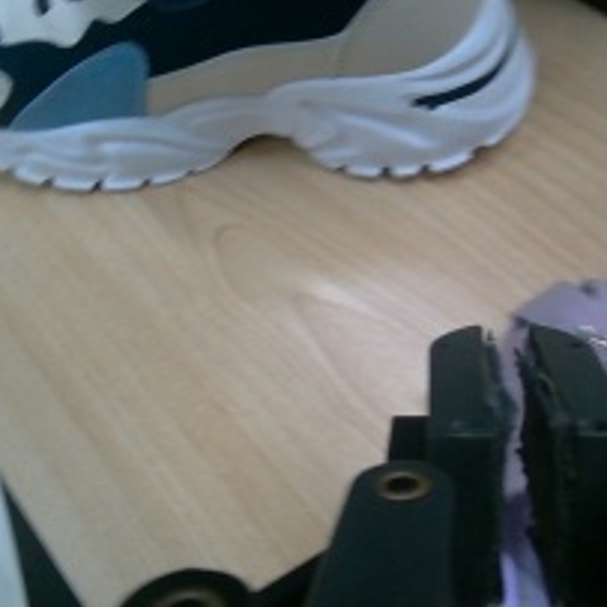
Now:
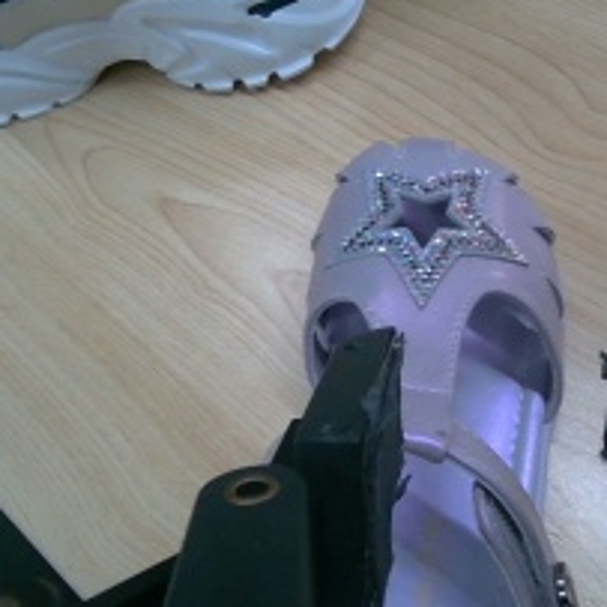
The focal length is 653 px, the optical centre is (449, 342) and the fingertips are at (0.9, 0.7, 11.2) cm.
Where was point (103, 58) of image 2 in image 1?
[247, 131]
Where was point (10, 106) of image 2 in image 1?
[146, 171]
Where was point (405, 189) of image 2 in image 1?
out of view
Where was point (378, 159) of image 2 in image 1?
[569, 307]
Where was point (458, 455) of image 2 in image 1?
out of view
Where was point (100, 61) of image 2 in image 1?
[243, 133]
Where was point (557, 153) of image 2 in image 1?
out of view
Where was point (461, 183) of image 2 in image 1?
out of view
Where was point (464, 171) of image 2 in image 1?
out of view
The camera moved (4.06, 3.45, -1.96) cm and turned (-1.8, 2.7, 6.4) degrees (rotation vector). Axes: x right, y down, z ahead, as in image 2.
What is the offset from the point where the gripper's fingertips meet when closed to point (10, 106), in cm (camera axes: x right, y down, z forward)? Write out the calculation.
Match in image 1: (146, 171)
Lens distortion: small
Corrected for the turn = (146, 171) rotated by (1.8, -2.7, -6.4) degrees = (86, 182)
Disparity in x = 86 - 10 = 76 px
Pixels from centre = 86 - 449 = -363 px
Depth = (focal length × move right - pixels from centre × move ahead) / disparity = (653 × 4.06 - (-363) × (-1.96)) / 76 = (2651.18 - 711.48) / 76 = 1939.7 / 76 = 25.5 cm
Right of the camera ≈ -17.4 cm
Down from the camera ≈ -9.4 cm
From the fingertips = (right, down, depth) - fingertips = (-17.4, -9.4, 25.5) - (0.9, 0.7, 11.2) = (-18.3, -10.1, 14.3) cm
Would closing now pinch that exact spot? no
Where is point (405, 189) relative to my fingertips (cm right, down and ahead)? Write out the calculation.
Match in image 1: out of view, so can't triangulate
Depth ≈ 16.4 cm
Right of the camera = (x - centre x) × depth / focal length = (405 - 449) × 16.4 / 653 = -1.1 cm
Down from the camera = (y - centre y) × depth / focal length = (189 - 342) × 16.4 / 653 = -3.8 cm
From the fingertips = (right, down, depth) - fingertips = (-1.1, -3.8, 16.4) - (0.9, 0.7, 11.2) = (-2.0, -4.5, 5.2) cm
Would closing now pinch that exact spot? no
